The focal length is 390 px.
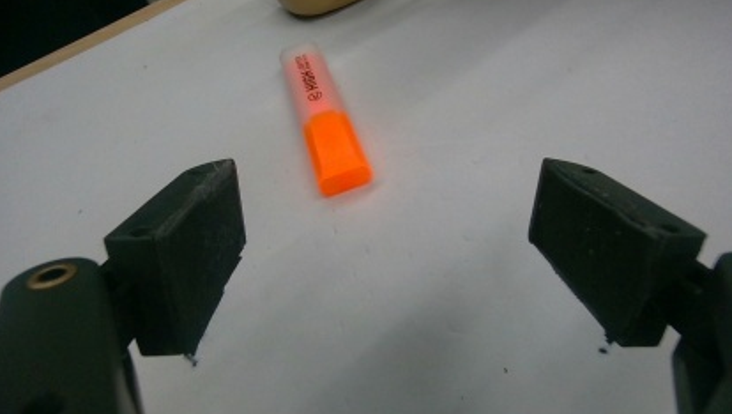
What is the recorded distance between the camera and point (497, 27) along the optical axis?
23.0 cm

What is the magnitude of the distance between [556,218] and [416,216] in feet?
0.229

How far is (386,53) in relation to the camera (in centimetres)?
23.5

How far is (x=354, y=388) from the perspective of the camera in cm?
12.2

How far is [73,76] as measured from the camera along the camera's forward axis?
0.978ft

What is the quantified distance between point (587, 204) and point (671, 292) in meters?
0.022

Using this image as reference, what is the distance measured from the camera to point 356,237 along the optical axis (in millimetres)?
157

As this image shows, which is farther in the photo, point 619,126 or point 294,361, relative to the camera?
point 619,126

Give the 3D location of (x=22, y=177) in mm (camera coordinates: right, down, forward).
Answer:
(-205, -17, 228)

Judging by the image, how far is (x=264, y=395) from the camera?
126 millimetres

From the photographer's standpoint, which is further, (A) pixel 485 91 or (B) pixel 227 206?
(A) pixel 485 91

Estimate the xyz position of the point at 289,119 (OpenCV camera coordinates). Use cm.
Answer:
(-4.3, -4.9, 21.4)

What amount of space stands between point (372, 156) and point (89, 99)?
0.735ft

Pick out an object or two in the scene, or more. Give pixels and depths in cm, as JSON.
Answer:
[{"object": "highlighter", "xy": [326, 128], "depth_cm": 18.1}]

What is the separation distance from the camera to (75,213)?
7.85 inches

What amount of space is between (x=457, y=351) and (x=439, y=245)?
4.0 cm

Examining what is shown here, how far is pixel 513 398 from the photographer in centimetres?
11.2

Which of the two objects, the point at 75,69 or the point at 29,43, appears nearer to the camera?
the point at 75,69
